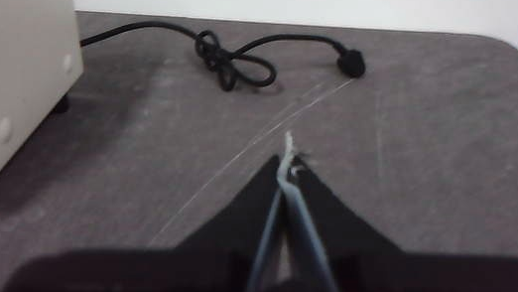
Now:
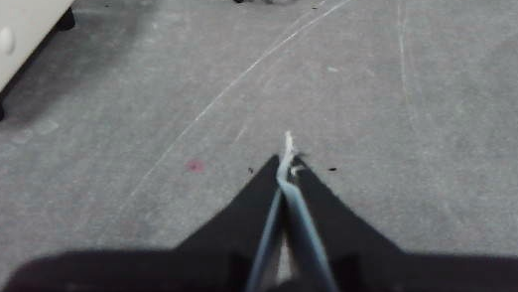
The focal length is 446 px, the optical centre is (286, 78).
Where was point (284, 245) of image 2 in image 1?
on the gripper
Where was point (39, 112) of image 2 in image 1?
[27, 199]
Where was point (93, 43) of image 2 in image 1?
[85, 128]
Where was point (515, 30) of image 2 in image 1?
[485, 129]
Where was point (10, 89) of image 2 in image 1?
[0, 174]
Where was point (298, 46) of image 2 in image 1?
[281, 137]
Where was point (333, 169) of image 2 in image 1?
hidden
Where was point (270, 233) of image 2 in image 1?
on the gripper
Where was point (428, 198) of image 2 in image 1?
out of view
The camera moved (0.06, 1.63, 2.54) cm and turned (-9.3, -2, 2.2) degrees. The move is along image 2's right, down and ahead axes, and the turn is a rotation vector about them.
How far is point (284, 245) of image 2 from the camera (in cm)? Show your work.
In image 1: it moves with the camera, so can't triangulate
Estimated depth: about 12.7 cm
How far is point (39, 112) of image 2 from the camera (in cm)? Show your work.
In image 1: (27, 199)
Lens distortion: small
Without the rotation = (27, 199) rotated by (9.3, 2, -2.2) degrees = (58, 131)
Parallax in x = 58 - 39 = 19 px
Pixels from centre = 58 - 286 = -228 px
Depth = (focal length * move right - pixels from centre * move ahead) / parallax = (446 * 0.06 - (-228) * 2.54) / 19 = (26.76 - (-579.12)) / 19 = 605.88 / 19 = 31.9 cm
